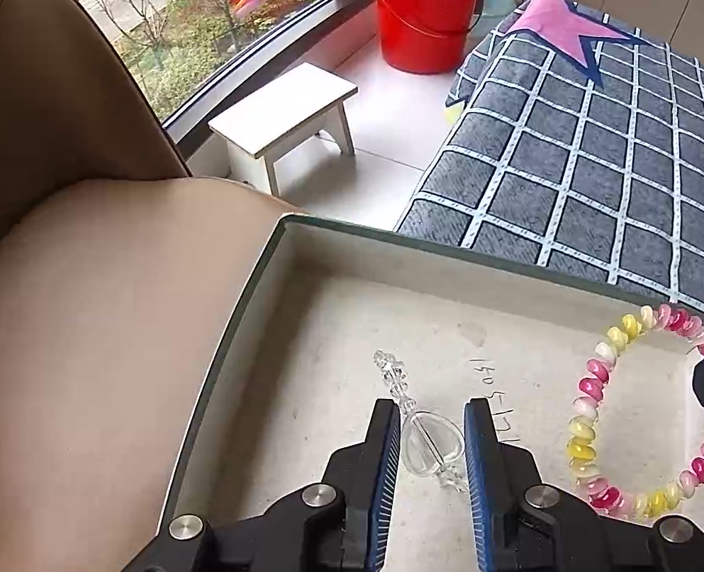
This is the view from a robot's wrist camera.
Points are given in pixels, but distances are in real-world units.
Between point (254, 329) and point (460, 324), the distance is 0.089 metres.
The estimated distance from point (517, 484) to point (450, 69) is 1.344 metres.
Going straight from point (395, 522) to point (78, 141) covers 0.483 metres.
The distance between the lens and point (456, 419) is 0.168 metres.
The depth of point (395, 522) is 0.149 metres.
